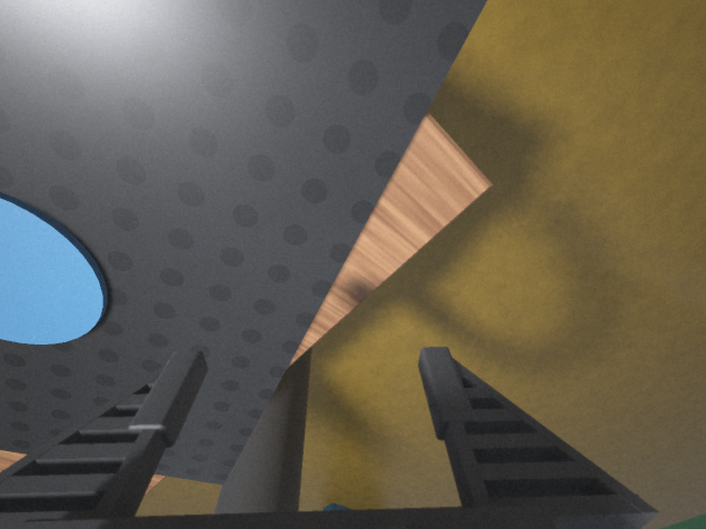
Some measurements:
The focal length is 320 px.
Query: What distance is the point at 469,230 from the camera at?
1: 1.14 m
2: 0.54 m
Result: 1
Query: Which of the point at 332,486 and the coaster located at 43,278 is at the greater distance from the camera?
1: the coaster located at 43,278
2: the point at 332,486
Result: 2
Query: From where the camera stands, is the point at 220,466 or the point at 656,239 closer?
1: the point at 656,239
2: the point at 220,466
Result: 2
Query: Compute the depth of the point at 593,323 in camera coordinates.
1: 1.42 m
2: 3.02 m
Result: 1
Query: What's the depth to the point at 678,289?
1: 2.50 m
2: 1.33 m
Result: 2
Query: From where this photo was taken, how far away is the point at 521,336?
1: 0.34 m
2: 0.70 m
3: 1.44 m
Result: 3
